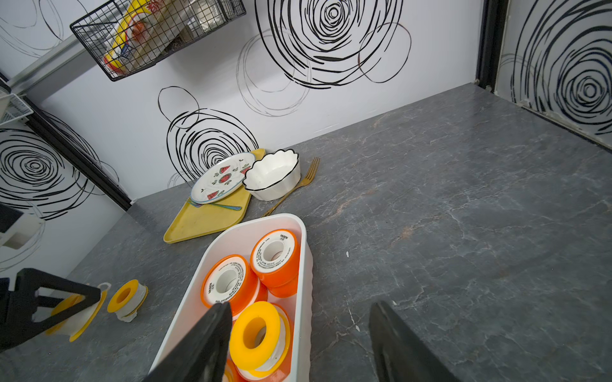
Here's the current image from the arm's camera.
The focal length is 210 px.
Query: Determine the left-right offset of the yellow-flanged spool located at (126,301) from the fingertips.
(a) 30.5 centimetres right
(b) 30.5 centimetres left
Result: (b)
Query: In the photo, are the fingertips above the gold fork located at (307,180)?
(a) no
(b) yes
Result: (a)
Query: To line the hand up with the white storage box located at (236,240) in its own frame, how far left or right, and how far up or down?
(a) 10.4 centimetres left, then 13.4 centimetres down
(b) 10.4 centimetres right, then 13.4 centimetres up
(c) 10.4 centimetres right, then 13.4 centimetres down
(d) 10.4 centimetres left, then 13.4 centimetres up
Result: (a)
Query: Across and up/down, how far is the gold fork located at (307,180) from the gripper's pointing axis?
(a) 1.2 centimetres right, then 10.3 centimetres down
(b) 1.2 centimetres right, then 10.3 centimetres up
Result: (a)
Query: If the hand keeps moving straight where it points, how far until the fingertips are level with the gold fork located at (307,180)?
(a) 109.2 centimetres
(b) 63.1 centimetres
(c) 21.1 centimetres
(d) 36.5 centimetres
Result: (d)
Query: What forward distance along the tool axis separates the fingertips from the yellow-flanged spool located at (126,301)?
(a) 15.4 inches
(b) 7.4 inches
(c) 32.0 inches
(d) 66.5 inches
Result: (b)
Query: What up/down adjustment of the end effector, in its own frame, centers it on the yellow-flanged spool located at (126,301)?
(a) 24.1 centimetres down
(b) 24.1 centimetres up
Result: (a)
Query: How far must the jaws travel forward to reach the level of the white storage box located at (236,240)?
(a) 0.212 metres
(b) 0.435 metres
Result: (a)
